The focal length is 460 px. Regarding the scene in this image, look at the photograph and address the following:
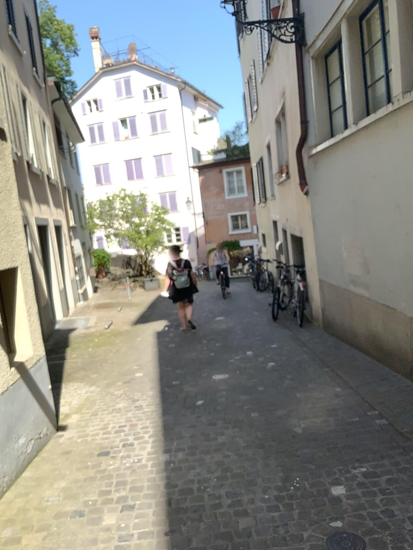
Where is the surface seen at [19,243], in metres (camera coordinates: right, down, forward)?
(-1.56, -0.25, 3.84)

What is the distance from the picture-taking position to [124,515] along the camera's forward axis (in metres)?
2.67

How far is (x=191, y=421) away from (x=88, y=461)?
955 mm

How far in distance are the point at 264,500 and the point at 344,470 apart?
0.58m

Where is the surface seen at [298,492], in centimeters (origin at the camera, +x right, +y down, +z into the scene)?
(54, 129, 272)

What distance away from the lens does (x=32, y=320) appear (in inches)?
162

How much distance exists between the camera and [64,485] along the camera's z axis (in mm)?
3092

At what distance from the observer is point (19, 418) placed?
344 centimetres

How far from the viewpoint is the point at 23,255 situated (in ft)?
12.8

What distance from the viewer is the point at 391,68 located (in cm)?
408

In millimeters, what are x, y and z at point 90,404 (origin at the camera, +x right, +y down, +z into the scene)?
(-1205, 1346, 4762)

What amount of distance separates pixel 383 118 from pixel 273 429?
9.65 ft

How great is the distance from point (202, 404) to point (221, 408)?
255 mm

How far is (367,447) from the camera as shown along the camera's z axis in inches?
125

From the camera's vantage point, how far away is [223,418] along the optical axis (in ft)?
13.0

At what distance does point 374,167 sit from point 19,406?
3784 millimetres

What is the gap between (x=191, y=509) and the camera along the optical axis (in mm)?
2664
